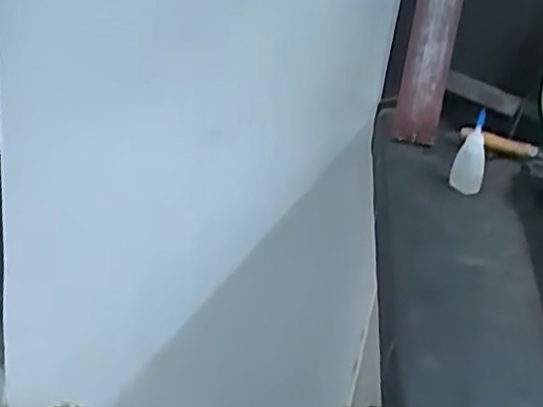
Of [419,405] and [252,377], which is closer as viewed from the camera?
[419,405]

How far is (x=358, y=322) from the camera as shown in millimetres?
1219

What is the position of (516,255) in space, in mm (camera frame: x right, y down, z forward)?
(212, 45, 627)

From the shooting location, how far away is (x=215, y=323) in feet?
4.20

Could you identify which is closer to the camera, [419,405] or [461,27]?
[419,405]

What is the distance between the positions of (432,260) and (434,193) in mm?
153

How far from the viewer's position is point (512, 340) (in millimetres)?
497

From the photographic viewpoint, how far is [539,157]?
0.87 metres

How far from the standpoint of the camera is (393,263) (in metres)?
0.62

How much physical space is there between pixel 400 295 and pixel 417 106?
13.50 inches

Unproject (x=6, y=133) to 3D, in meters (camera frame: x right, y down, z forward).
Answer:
(-0.464, -0.122, 1.225)

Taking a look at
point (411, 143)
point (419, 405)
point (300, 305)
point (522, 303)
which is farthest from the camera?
point (300, 305)

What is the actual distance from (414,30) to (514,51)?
0.573ft

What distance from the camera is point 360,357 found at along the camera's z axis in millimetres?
1251

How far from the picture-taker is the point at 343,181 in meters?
1.04

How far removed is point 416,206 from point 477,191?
0.293 ft

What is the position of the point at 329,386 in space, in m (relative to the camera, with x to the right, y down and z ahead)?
(0.105, 0.330, 1.287)

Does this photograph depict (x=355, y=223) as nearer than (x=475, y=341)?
No

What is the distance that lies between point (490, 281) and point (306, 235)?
0.56m

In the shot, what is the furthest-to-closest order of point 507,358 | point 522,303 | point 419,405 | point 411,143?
point 411,143
point 522,303
point 507,358
point 419,405

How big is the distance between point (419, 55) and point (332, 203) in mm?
298

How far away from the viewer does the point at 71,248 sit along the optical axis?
55.69 inches

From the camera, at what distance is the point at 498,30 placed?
35.89 inches
